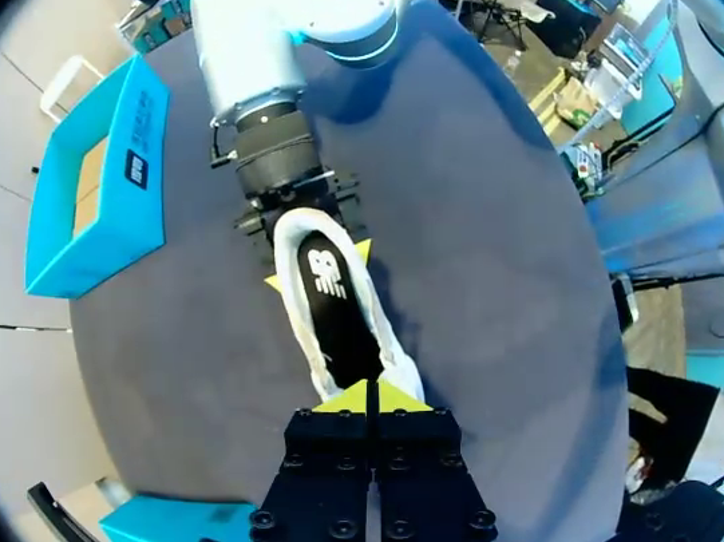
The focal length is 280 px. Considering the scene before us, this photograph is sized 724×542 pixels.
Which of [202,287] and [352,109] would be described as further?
[352,109]

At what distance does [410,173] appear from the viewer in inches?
14.16

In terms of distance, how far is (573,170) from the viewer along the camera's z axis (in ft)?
2.654

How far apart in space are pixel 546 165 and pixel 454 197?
18.7cm

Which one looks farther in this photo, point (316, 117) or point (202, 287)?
point (316, 117)

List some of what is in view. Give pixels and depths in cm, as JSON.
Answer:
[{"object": "shoe", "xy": [339, 313], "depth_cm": 30.1}]

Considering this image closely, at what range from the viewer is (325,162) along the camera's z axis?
0.365m

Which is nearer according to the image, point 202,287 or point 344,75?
point 202,287

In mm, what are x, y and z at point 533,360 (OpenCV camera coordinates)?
(229, 121, 317)

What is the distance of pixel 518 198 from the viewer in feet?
1.156

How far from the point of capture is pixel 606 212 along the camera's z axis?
0.544 m

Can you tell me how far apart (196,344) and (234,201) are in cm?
20.5

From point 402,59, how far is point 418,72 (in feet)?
0.148

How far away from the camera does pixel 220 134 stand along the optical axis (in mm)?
379

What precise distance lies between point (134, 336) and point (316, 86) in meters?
0.498

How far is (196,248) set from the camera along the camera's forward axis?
351mm

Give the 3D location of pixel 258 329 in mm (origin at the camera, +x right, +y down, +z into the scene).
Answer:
(-129, 73, 333)

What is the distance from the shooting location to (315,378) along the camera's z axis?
0.309 m
